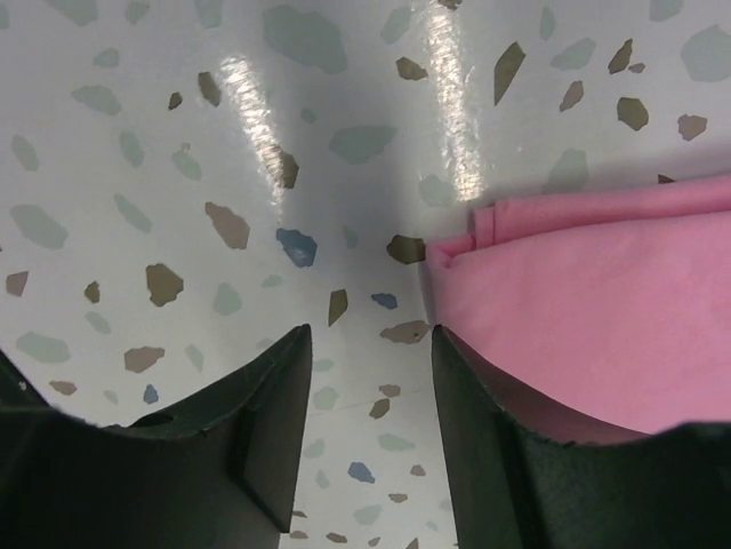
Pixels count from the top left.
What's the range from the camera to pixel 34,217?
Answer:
161 mm
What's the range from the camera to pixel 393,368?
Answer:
204 mm
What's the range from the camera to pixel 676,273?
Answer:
154 mm
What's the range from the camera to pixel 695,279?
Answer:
155 mm
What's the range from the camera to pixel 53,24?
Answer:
133 mm
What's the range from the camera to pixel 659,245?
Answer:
149 mm
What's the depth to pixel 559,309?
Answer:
162 mm
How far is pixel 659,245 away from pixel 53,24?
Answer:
202 mm
